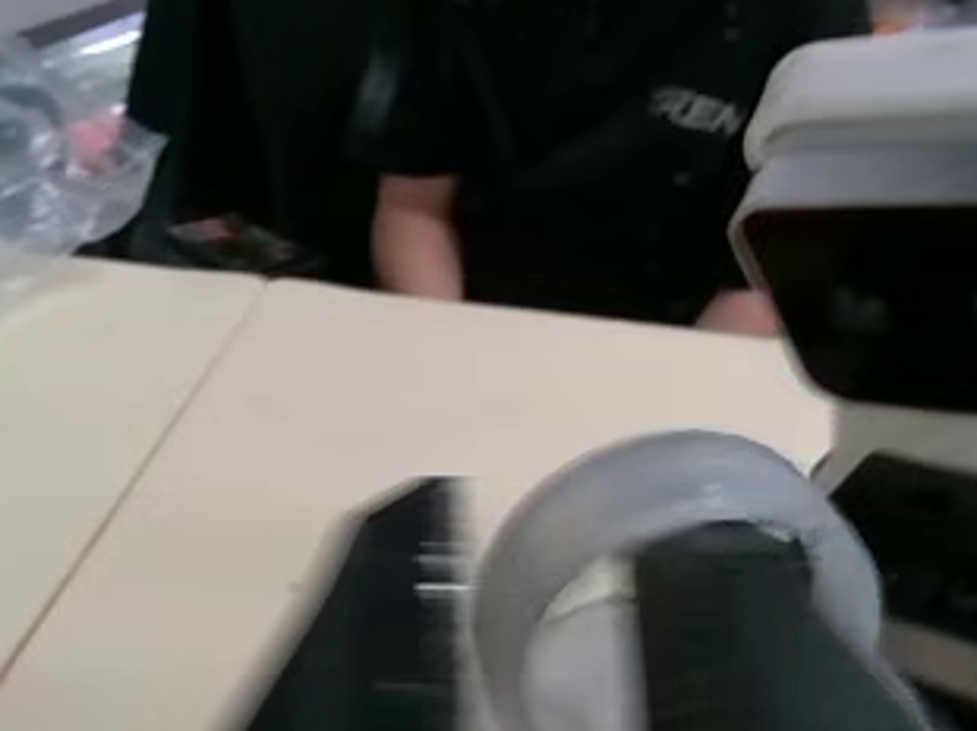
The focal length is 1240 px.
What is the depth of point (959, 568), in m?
0.166
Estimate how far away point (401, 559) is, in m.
0.085
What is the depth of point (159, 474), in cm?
53.3
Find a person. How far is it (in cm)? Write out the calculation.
Location: (594, 14)
Endpoints: (398, 1), (868, 1)
Size in pixels = 868 − 398 = 470 px
True size ≈ 34.8 cm
Depth = focal length × true size / size in pixels = 1240 × 34.8 / 470 = 91.8 cm
